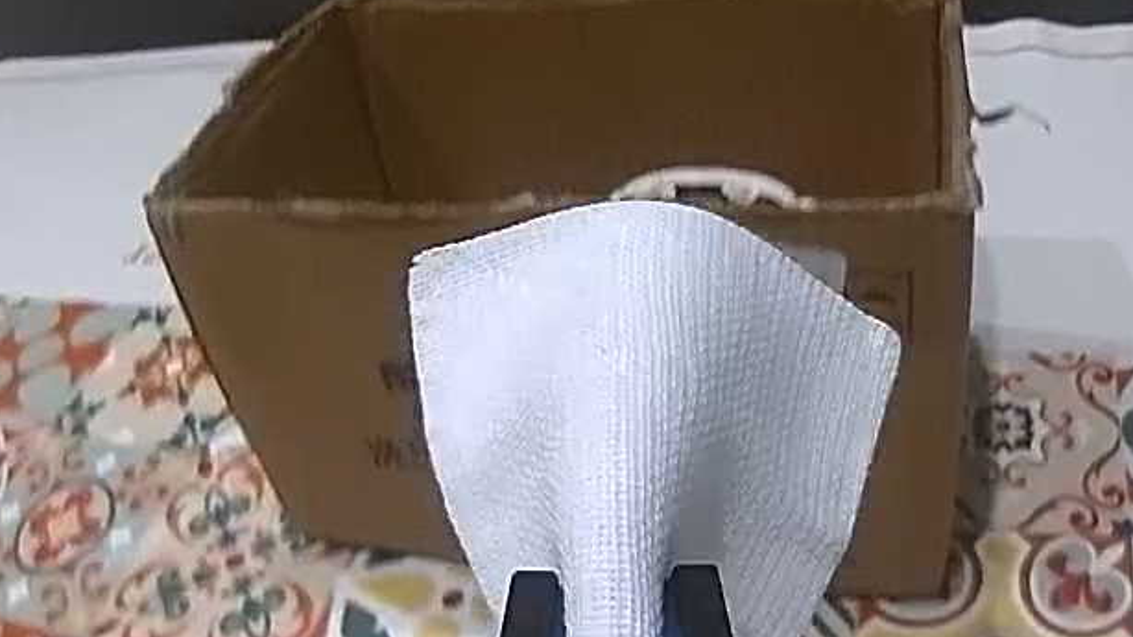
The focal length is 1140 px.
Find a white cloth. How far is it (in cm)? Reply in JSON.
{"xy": [646, 394], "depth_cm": 13.5}
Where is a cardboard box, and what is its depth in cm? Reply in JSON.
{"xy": [410, 119], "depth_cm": 44.6}
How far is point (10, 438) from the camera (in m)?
0.48
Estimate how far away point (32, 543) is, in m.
0.42
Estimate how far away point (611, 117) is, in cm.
42.3
